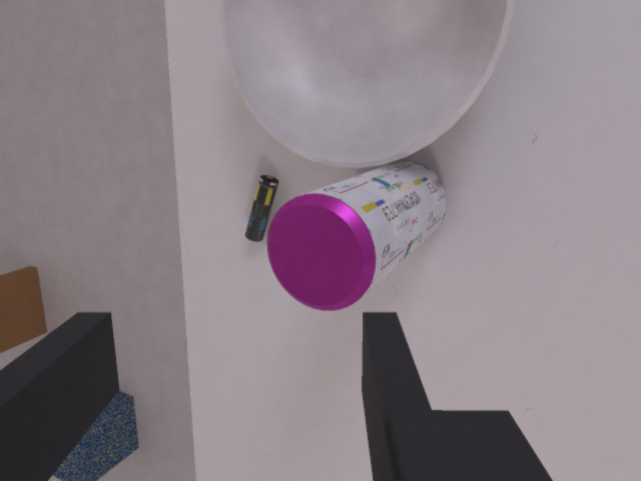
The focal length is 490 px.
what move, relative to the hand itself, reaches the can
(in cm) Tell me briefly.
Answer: About 3.4 cm right, 1.5 cm up and 7.5 cm forward.
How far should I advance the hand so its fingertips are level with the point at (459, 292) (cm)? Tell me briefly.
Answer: Close to 19.0 cm.
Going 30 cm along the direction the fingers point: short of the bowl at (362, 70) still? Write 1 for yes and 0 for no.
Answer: 0
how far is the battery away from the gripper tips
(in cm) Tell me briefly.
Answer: Around 24.1 cm, I'd say.
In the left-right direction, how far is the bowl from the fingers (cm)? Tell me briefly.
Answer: 4.5 cm right, roughly.
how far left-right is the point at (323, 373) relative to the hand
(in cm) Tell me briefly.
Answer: About 2.0 cm right, I think.
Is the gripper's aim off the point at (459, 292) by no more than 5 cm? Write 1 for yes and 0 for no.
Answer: 0
